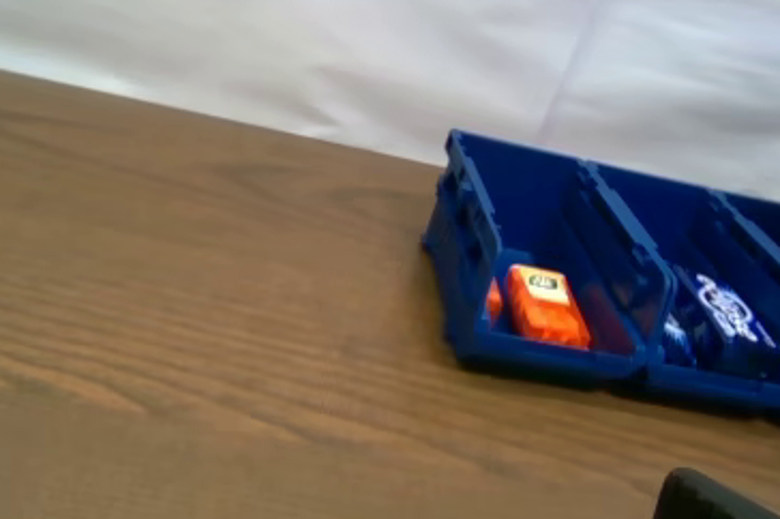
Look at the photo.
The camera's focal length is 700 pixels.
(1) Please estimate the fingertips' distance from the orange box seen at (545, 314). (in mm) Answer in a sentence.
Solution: From the fingertips, the distance to the orange box seen at (545, 314) comes to 331 millimetres.
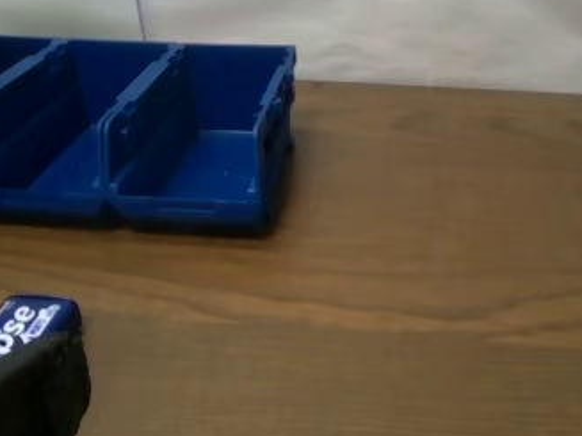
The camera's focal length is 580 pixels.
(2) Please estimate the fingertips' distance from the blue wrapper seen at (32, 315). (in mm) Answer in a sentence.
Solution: From the fingertips, the distance to the blue wrapper seen at (32, 315) comes to 260 millimetres.
